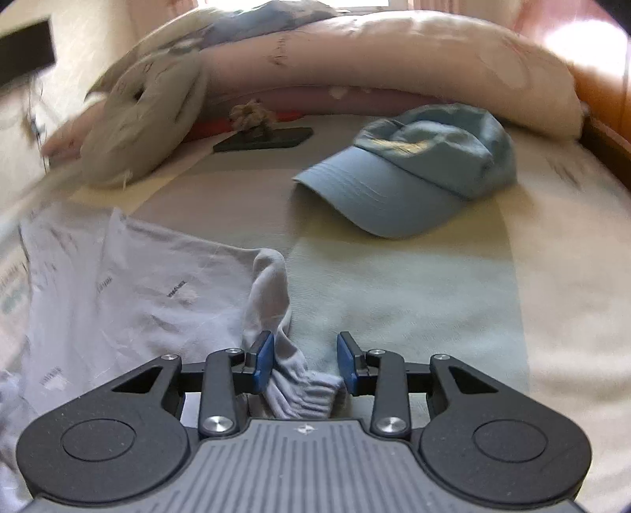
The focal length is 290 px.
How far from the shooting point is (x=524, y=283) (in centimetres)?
16.3

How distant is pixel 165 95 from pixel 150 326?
0.418m

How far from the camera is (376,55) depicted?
377 millimetres

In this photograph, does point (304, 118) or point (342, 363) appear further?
point (304, 118)

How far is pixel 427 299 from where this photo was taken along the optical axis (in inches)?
6.68

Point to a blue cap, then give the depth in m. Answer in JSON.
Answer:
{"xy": [418, 174], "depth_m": 0.224}

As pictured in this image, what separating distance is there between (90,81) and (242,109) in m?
2.181

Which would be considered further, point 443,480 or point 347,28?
point 347,28

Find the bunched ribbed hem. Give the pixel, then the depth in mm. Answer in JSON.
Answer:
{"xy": [300, 395], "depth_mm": 122}

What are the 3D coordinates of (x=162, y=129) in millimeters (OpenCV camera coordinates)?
(-238, -236, 404)

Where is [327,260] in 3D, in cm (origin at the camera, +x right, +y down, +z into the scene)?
(1.5, -0.8, 20.4)

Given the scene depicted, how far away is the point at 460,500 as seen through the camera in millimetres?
34

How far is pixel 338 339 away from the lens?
13.2 centimetres

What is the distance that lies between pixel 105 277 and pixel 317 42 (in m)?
0.477

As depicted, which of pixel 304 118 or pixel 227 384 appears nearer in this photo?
pixel 227 384

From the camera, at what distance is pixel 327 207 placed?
25.1 cm

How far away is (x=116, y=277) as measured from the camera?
0.222 m

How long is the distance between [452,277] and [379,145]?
0.455ft

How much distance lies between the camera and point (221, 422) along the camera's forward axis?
2.32 inches
